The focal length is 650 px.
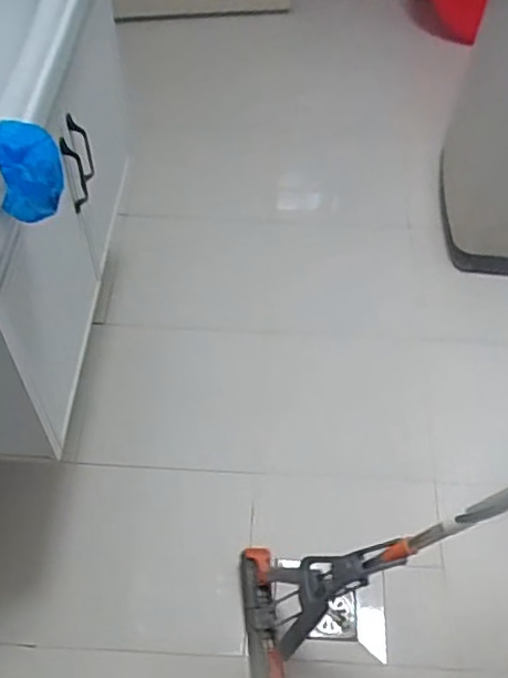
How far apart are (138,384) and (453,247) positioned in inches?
33.54

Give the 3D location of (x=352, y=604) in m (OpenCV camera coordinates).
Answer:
(0.188, 0.502, 1.177)

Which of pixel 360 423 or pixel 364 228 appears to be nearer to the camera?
pixel 360 423

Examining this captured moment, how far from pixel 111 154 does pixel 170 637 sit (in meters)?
1.17

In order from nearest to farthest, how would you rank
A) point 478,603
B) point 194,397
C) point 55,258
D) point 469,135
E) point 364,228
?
point 55,258 → point 478,603 → point 469,135 → point 194,397 → point 364,228

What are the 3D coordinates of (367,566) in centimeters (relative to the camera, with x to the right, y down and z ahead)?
(16.5, 32.7, 89.9)

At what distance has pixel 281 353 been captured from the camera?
5.451 ft

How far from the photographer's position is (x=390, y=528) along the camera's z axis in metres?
1.29

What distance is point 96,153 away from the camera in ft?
5.58

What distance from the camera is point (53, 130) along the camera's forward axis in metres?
1.04

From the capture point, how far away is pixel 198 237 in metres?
1.88

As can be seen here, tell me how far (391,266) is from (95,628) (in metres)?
1.15

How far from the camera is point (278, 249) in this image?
185.7 cm

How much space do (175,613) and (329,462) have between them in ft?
2.11

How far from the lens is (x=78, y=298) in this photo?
3.962 ft

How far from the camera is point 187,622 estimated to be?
1.17 meters

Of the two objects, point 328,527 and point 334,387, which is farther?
point 334,387

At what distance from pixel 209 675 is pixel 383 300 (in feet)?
3.34

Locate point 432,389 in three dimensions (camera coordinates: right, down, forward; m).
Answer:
(0.453, 0.132, 1.662)

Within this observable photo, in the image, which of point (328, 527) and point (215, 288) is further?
point (215, 288)

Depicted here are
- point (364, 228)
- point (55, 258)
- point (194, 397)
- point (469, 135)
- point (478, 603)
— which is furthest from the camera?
point (364, 228)

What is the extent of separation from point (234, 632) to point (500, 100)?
1174 millimetres

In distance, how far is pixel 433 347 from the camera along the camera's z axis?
65.05 inches
